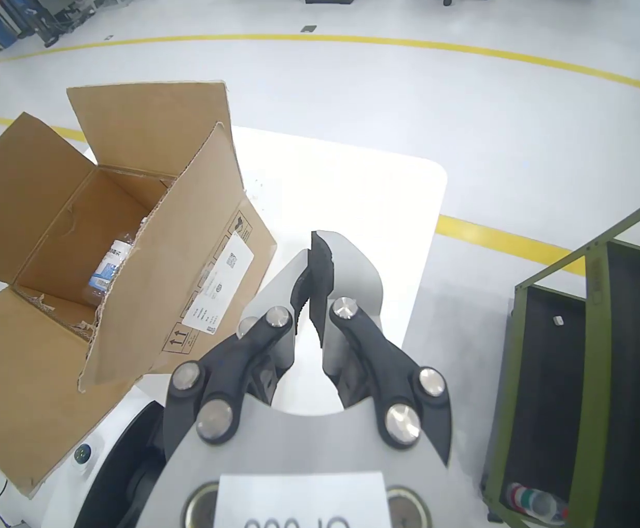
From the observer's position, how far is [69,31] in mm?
2887

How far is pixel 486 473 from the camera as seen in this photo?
2.533ft

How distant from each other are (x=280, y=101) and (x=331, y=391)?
1.772 m

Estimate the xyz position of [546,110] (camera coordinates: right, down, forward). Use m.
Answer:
(1.312, -0.884, 1.304)

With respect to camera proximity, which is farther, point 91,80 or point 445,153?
point 91,80

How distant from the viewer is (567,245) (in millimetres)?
1016

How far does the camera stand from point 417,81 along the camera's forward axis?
4.916 feet

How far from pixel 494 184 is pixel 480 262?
0.439m

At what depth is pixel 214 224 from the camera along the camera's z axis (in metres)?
0.261

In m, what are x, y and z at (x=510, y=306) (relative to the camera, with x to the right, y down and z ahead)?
(0.744, 0.168, 0.960)

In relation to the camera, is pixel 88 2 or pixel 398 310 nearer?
pixel 398 310

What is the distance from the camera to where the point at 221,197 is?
256 mm

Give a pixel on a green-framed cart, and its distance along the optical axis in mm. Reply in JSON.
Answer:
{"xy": [557, 360], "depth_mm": 760}

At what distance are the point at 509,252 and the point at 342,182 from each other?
3.101 feet

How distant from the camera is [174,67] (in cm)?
191.6

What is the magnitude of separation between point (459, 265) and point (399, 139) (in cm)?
77.0

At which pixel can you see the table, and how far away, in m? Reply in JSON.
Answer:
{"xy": [356, 193], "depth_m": 0.485}

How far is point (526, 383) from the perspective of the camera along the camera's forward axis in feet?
2.462
